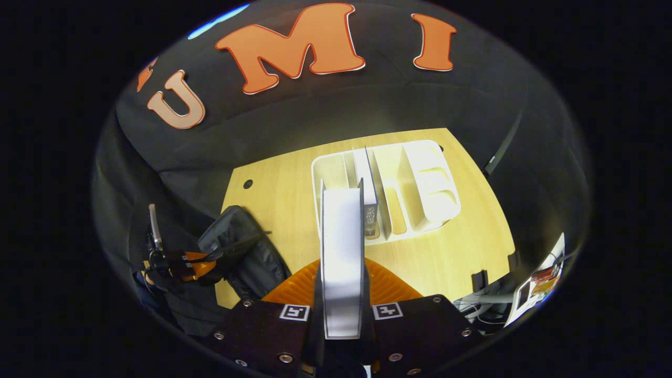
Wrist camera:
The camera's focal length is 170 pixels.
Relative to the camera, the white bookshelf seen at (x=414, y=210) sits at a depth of 0.410 m.
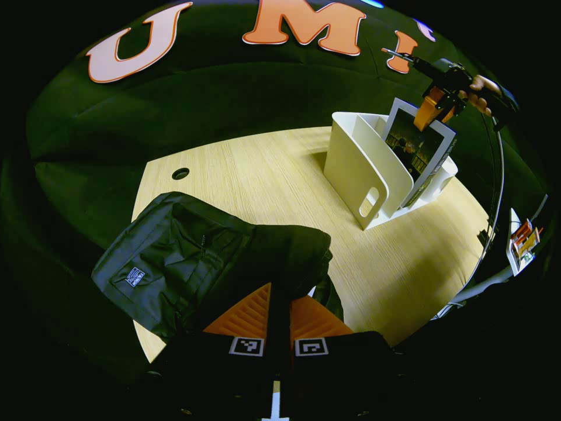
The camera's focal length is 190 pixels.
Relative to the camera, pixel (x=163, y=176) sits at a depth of 0.498 m.
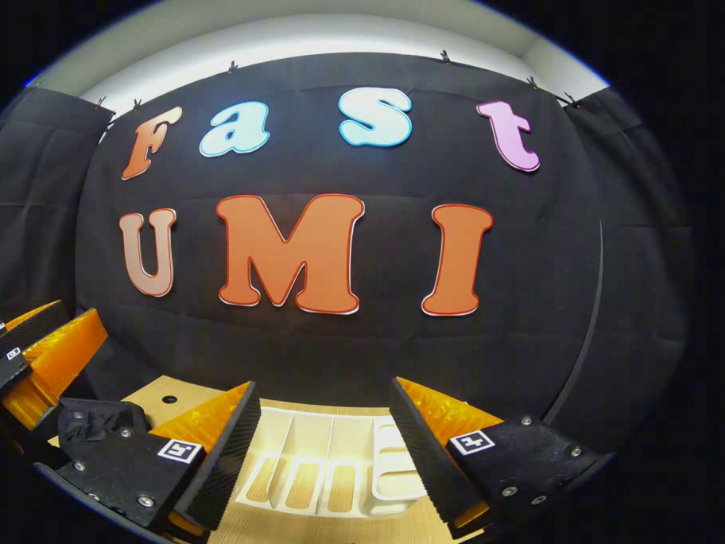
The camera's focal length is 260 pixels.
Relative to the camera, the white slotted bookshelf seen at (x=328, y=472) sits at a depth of 0.387 m.
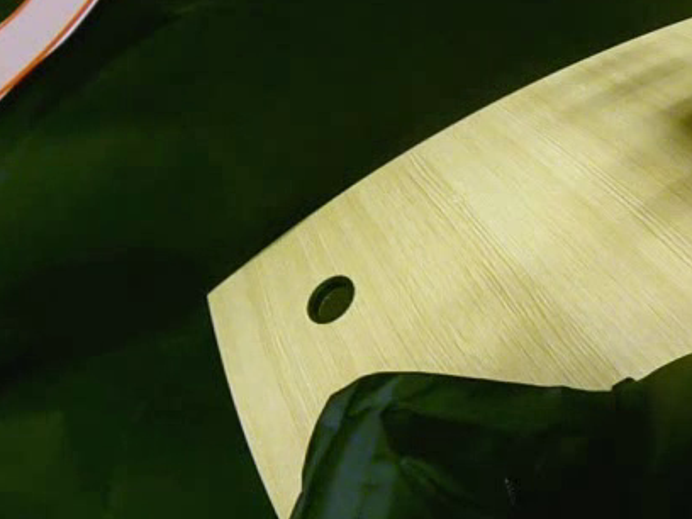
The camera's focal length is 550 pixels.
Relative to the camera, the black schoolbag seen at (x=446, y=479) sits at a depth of 0.315 m.
